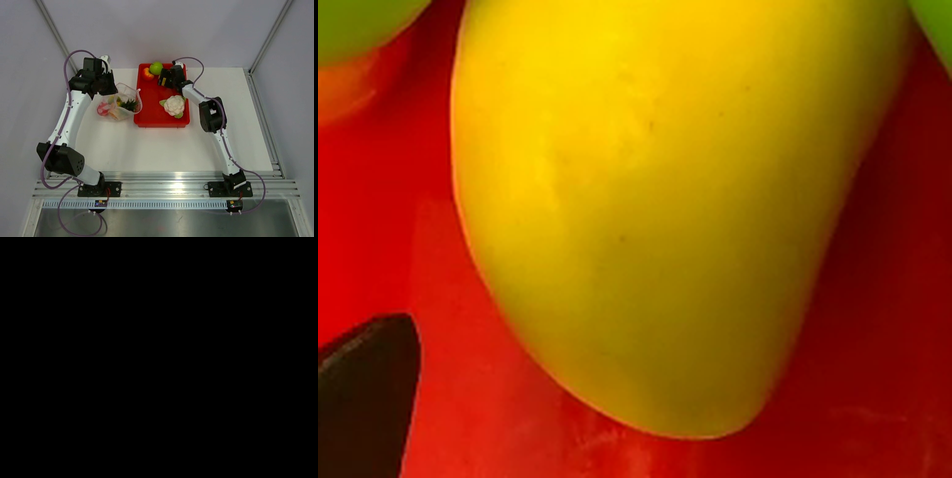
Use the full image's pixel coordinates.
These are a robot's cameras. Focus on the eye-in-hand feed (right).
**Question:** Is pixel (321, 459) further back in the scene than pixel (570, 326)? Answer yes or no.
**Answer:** no

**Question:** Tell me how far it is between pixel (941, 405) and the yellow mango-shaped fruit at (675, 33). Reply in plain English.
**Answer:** distance from pixel (941, 405) to the yellow mango-shaped fruit at (675, 33) is roughly 7.8 centimetres

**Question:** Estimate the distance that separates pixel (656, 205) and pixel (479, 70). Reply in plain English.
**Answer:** Measured in 3D, the distance from pixel (656, 205) to pixel (479, 70) is 3.2 centimetres.

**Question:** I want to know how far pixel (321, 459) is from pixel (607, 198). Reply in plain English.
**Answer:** Straight-line distance, pixel (321, 459) to pixel (607, 198): 4.7 centimetres.

